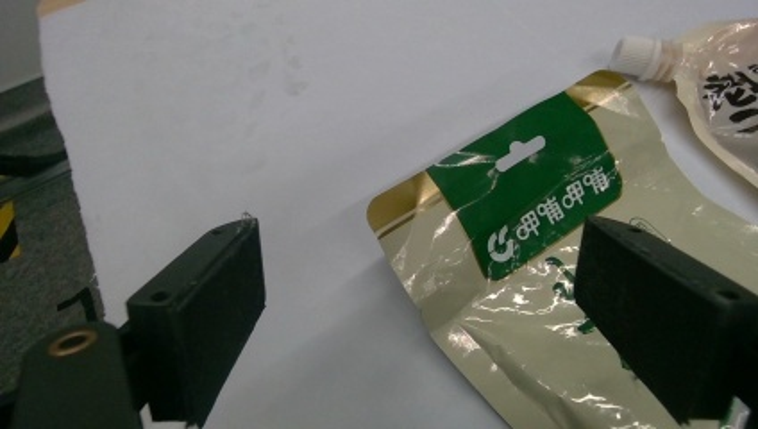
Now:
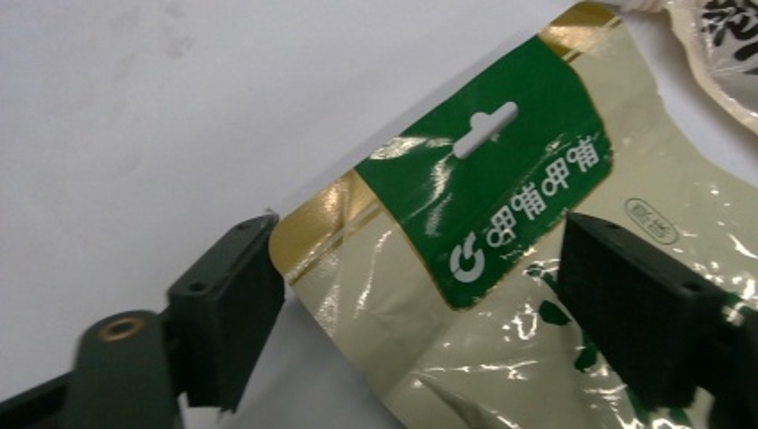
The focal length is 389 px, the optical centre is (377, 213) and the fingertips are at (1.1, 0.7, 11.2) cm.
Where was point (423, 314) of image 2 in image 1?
[465, 279]
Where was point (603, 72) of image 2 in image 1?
[615, 121]
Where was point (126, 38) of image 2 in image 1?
[259, 80]
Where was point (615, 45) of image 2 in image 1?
[626, 103]
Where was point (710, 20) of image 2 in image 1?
[710, 90]
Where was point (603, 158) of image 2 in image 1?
[613, 184]
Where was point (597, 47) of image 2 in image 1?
[611, 103]
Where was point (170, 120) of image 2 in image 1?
[288, 137]
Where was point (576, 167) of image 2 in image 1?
[591, 189]
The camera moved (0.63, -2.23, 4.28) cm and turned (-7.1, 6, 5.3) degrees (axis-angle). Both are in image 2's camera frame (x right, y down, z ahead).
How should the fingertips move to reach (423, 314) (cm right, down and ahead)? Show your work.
Match in image 1: (465, 279)
Lens distortion: small
Without the rotation = (465, 279) rotated by (7.1, -6, -5.3) degrees = (426, 223)
Parallax in y = 223 - 314 = -91 px
Pixels from centre = 223 - 213 = 10 px
Depth = (focal length * move down - pixels from centre * move ahead) / parallax = (389 * (-2.23) - 10 * 4.28) / (-91) = (-867.47 - 42.8) / (-91) = -910.27 / (-91) = 10.0 cm
Right of the camera = (x - centre x) * depth / focal length = (423 - 377) * 10.0 / 389 = 1.2 cm
Down from the camera = (y - centre y) * depth / focal length = (314 - 213) * 10.0 / 389 = 2.6 cm
Offset = (right, down, depth) - fingertips = (1.2, 2.6, 10.0) - (1.1, 0.7, 11.2) = (0.1, 1.9, -1.2) cm
Between the fingers? maybe
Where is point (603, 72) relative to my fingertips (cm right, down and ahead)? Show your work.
Match in image 1: (615, 121)
Lens distortion: small
Without the rotation = (615, 121) rotated by (7.1, -6, -5.3) degrees = (559, 55)
Parallax in x = 559 - 603 = -44 px
Pixels from centre = 559 - 377 = 182 px
Depth = (focal length * move right - pixels from centre * move ahead) / parallax = (389 * 0.63 - 182 * 4.28) / (-44) = (245.07 - 778.96) / (-44) = -533.89 / (-44) = 12.1 cm
Right of the camera = (x - centre x) * depth / focal length = (603 - 377) * 12.1 / 389 = 7.0 cm
Down from the camera = (y - centre y) * depth / focal length = (72 - 213) * 12.1 / 389 = -4.4 cm
Offset = (right, down, depth) - fingertips = (7.0, -4.4, 12.1) - (1.1, 0.7, 11.2) = (5.9, -5.1, 0.9) cm
Between the fingers? no
